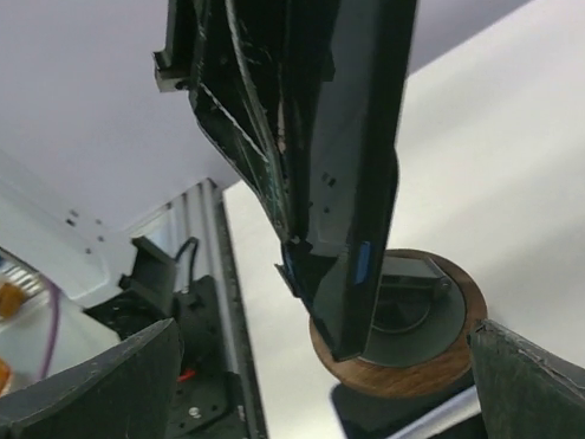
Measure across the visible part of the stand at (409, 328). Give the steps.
Physical size ≈ 8.6 cm
Edge pixels: (348, 386), (466, 274)
Apparent size = √((466 - 348)² + (386 - 274)²) = 163 px
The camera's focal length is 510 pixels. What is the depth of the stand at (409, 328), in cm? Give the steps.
Distance from the camera = focal length × physical size / apparent size = 510 × 8.6 / 163 = 26.9 cm
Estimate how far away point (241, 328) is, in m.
0.563
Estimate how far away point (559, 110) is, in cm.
52.9
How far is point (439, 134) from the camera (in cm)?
59.5
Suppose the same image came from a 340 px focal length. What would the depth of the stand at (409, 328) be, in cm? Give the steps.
Distance from the camera = focal length × physical size / apparent size = 340 × 8.6 / 163 = 17.9 cm
